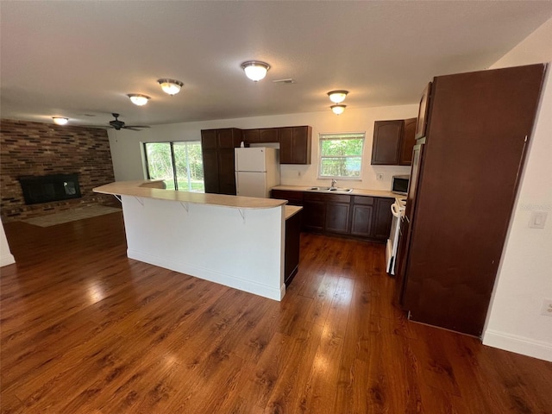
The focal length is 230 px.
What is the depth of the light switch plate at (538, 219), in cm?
158.3
